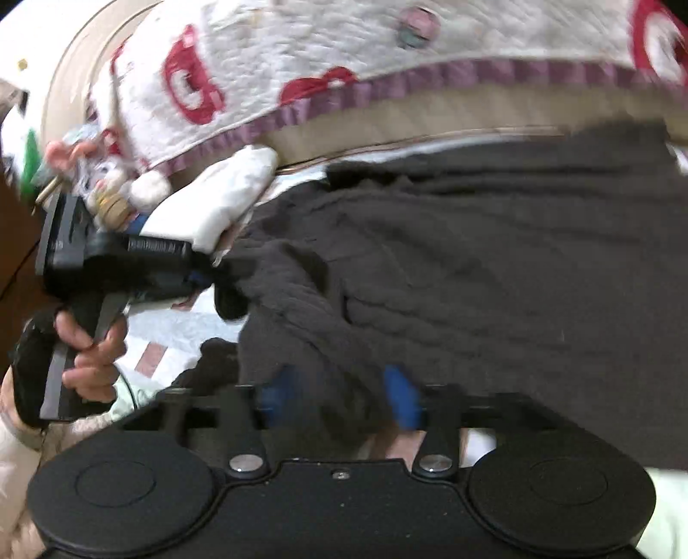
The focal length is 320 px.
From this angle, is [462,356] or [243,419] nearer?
[243,419]

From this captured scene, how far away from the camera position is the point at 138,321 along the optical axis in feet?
1.735

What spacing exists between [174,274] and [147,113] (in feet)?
2.628

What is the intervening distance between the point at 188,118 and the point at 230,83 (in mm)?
200

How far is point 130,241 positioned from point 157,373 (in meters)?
0.291

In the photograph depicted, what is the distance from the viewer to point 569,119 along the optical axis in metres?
0.362

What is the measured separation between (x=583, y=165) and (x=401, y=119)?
333mm

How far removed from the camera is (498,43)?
319 millimetres

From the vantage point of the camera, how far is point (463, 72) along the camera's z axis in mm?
384

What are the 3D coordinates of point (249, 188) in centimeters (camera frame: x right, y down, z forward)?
(-18.4, -21.8, 60.3)

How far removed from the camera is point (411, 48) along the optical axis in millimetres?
384

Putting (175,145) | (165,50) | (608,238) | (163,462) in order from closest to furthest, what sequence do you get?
1. (163,462)
2. (608,238)
3. (165,50)
4. (175,145)

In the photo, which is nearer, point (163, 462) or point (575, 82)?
point (163, 462)

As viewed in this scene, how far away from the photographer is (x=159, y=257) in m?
0.202

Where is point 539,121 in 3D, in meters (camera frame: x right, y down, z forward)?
(0.321, -0.288, 0.396)

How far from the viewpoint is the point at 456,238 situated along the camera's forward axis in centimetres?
29.2

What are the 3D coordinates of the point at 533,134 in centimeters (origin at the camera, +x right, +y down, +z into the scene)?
(30.4, -25.9, 39.9)

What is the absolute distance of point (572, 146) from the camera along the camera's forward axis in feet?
0.980

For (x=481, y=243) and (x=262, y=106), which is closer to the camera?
(x=481, y=243)

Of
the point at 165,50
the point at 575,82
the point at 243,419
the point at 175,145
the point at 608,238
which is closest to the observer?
the point at 243,419

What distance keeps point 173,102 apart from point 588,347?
923 mm

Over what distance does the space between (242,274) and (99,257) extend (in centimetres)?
11.8

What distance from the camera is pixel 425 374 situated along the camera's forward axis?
0.245 metres
